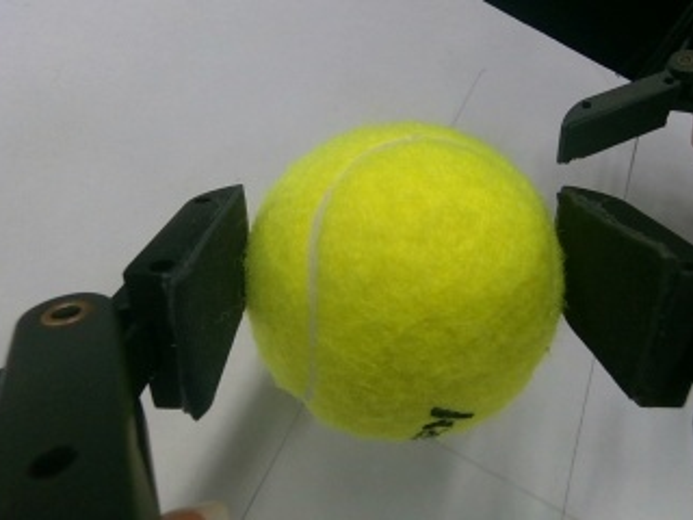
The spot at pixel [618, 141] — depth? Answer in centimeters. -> 17.0 centimeters
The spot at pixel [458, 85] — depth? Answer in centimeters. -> 23.9 centimeters
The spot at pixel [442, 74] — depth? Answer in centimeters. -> 24.0 centimeters
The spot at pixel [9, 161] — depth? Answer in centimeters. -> 16.2 centimeters
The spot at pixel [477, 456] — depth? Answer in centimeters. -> 15.3 centimeters
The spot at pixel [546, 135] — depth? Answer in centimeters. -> 23.8 centimeters
